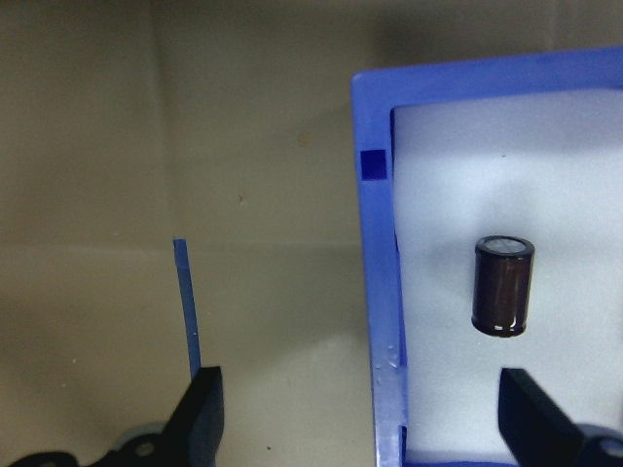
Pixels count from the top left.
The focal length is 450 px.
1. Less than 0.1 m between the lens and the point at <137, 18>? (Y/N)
N
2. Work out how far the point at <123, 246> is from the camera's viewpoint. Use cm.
about 30.7 cm
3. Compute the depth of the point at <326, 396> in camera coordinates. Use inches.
about 13.0 in
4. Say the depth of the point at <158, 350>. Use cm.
about 33.4 cm
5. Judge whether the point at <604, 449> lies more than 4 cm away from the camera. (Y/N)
Y
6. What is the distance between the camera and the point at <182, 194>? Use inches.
about 11.4 in
